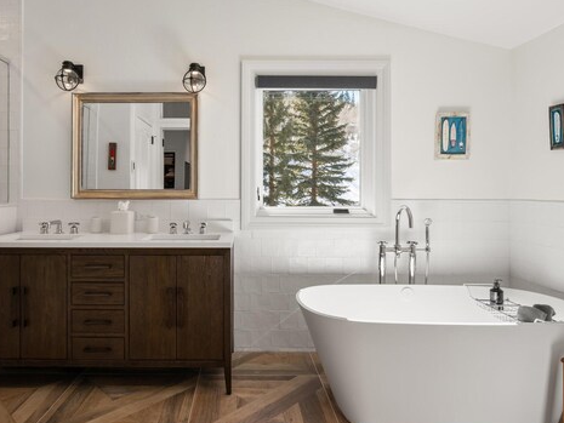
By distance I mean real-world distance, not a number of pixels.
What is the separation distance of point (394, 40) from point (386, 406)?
2580 millimetres

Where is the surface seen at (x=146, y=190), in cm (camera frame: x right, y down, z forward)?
(-102, -15, 342)

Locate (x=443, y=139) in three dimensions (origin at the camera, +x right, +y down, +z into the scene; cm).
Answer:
(119, -53, 360)

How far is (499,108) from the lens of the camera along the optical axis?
3.66 metres

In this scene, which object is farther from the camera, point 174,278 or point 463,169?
point 463,169

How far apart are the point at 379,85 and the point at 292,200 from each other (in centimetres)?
109

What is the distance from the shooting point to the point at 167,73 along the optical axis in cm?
344

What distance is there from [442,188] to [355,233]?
72 cm

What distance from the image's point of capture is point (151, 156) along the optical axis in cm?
342

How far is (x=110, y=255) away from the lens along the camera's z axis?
2768 mm

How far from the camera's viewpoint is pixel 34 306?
107 inches

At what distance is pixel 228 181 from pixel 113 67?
1.22 metres

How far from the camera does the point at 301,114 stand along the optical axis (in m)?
3.73

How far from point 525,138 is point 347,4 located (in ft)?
5.24

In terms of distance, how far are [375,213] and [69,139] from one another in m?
2.38

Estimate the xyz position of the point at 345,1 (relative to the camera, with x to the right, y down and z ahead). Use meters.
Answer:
(0.45, -1.51, 3.44)

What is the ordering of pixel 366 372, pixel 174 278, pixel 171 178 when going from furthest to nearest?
pixel 171 178 → pixel 174 278 → pixel 366 372

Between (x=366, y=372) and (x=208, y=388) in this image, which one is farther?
(x=208, y=388)

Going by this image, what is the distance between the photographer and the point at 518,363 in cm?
235

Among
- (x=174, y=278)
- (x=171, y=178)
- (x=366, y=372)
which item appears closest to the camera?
(x=366, y=372)

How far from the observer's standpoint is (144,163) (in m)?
3.42

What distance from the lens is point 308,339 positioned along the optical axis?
357cm

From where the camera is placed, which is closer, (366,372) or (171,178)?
(366,372)
